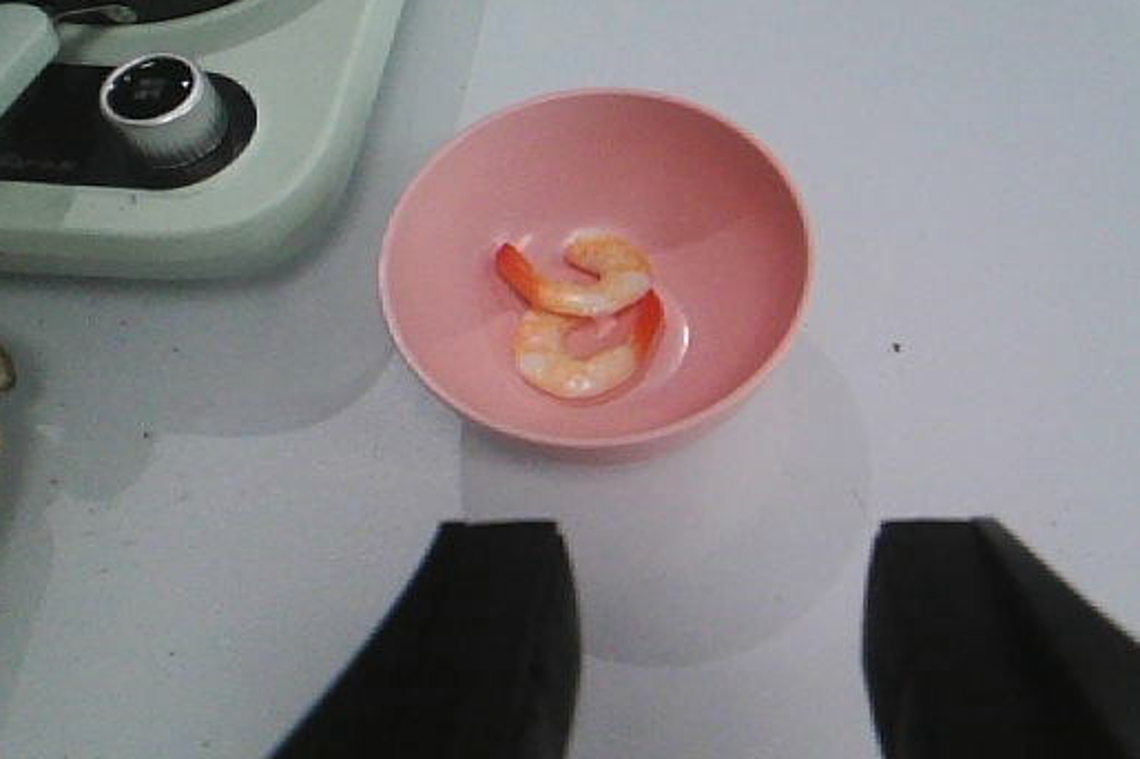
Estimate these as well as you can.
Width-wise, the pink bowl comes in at thirteen centimetres.
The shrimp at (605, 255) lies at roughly thirty-eight centimetres from the camera.
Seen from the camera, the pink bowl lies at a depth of thirty-eight centimetres.
